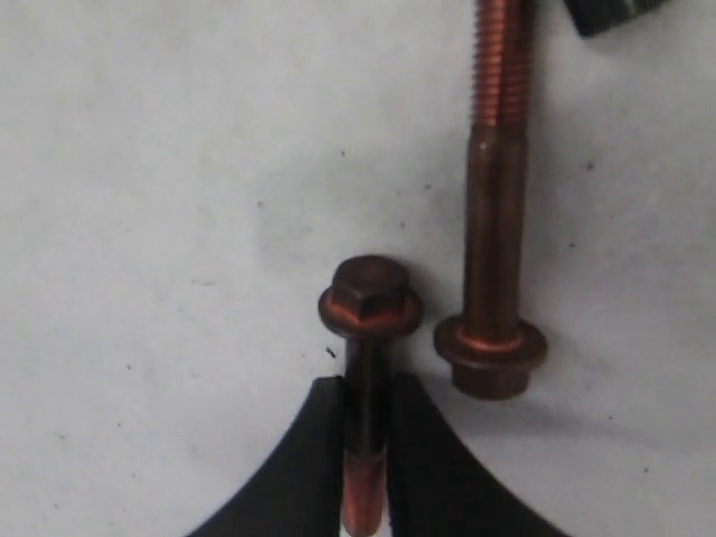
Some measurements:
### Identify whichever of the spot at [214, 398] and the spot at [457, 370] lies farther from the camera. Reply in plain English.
The spot at [214, 398] is the farther one.

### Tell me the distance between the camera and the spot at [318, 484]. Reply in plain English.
Looks like 2.8 inches.

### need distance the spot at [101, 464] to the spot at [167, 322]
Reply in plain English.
2.3 inches

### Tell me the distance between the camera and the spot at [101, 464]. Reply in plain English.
I'd estimate 6.3 inches.

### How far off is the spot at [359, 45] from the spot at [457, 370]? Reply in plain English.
Approximately 2.3 inches.

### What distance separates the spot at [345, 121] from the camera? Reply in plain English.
4.1 inches.

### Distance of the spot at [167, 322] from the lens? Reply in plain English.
Approximately 5.2 inches.

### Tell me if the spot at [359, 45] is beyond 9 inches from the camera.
nope

